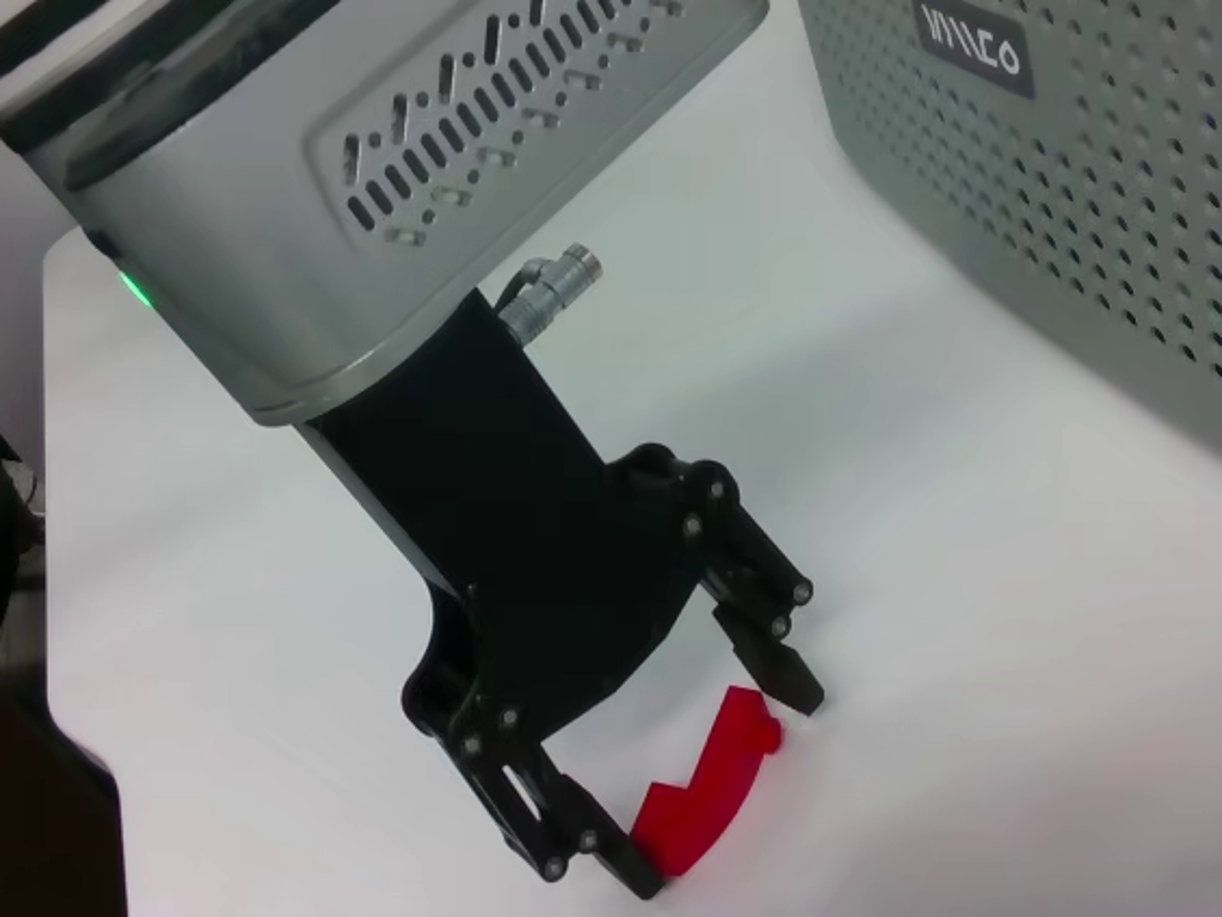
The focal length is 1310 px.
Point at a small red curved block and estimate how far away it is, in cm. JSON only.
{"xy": [682, 820], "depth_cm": 32.2}
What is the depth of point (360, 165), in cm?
19.5
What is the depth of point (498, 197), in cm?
20.8
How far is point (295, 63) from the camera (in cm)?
18.5
